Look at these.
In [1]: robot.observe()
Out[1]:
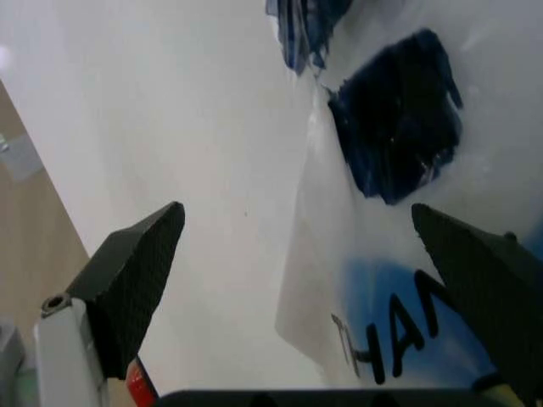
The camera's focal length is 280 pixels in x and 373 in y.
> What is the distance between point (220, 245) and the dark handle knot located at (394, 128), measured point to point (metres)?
0.179
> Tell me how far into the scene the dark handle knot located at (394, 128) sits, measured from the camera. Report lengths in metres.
0.107
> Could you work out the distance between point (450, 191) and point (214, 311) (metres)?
0.255
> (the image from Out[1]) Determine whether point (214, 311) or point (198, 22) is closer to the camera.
point (198, 22)
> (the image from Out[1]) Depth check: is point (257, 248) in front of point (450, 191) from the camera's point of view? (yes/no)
No
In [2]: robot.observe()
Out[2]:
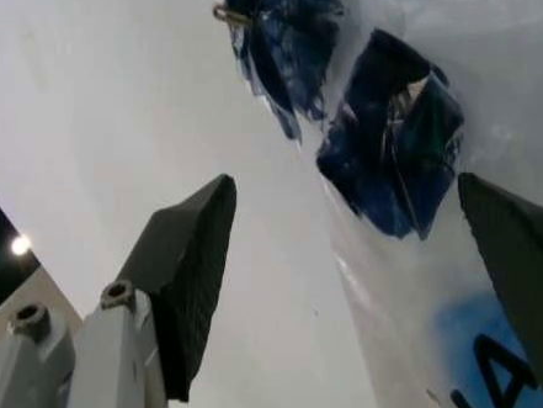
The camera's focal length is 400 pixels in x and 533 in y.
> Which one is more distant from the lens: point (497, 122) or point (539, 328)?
point (497, 122)
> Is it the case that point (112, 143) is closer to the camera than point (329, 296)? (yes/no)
No
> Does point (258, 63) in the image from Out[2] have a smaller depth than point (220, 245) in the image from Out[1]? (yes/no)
Yes
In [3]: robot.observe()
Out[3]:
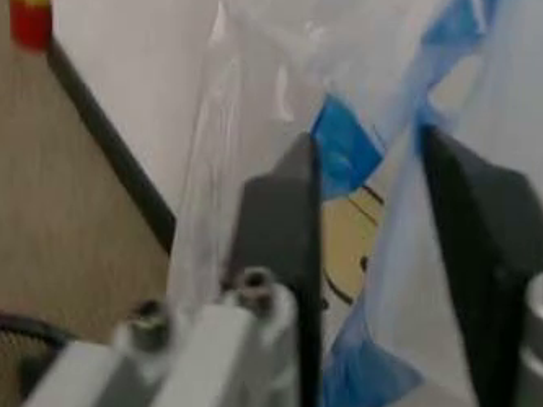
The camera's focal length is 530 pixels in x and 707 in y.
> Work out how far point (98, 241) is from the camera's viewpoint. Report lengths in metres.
0.780
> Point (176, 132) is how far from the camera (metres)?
0.696
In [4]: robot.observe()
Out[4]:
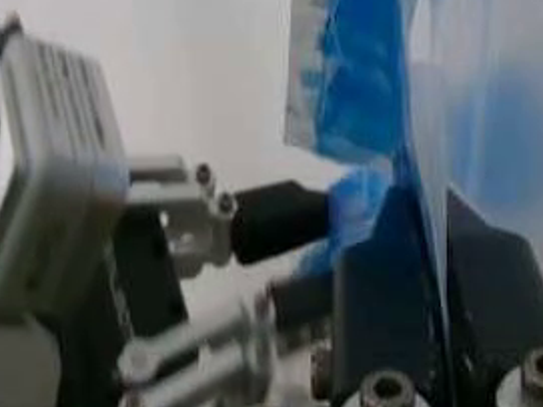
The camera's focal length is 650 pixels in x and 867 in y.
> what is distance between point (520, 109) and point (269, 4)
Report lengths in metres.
0.220
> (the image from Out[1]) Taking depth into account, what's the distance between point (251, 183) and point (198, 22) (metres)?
0.087
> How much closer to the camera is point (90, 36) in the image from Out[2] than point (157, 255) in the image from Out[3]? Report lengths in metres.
0.491
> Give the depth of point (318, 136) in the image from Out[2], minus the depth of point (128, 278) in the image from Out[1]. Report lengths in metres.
0.099
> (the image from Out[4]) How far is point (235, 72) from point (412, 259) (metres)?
0.431
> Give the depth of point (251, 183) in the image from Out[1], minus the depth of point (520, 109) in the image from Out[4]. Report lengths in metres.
-0.123
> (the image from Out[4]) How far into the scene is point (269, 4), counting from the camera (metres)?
0.483
